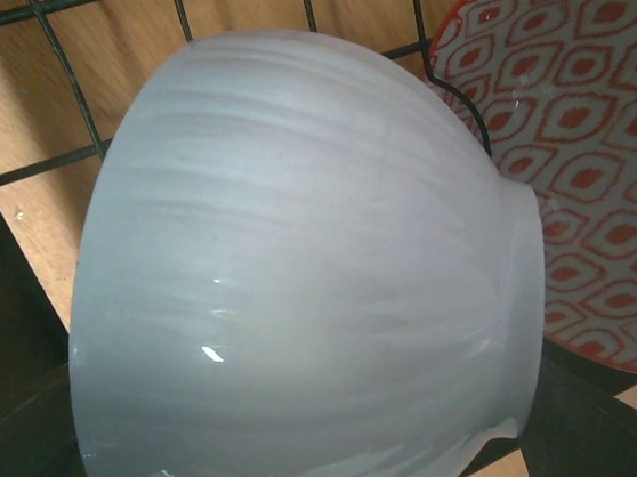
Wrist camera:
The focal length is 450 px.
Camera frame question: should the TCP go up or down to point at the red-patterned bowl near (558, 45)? Up.
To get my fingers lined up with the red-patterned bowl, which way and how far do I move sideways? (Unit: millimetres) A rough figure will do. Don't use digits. Right by eighty millimetres.
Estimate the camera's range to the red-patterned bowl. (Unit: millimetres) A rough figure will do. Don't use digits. One hundred forty-four millimetres.
